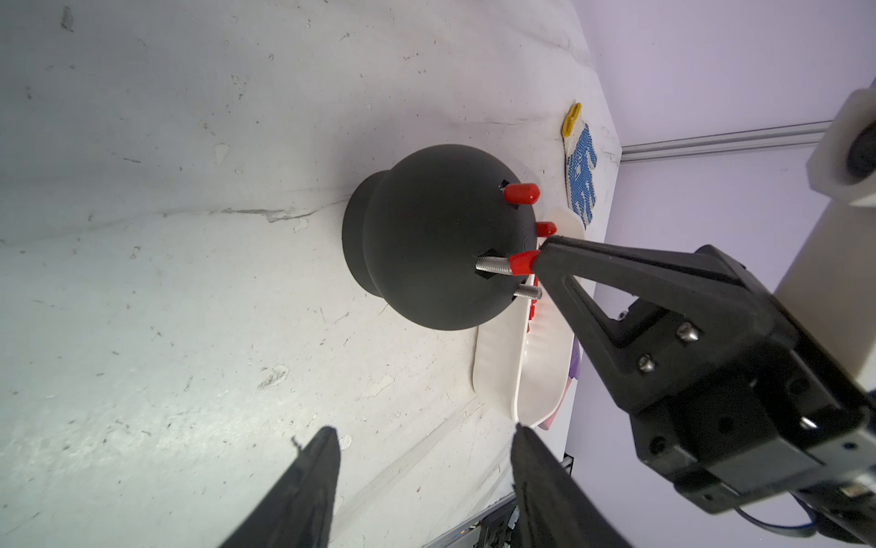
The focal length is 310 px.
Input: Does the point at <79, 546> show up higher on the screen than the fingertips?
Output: No.
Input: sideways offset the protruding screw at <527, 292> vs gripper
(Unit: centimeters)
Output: Roughly 6 cm right.
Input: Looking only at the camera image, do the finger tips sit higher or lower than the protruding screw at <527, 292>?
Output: The finger tips are lower in the camera image.
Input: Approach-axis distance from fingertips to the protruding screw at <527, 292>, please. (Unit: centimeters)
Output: I'd say 10 cm.
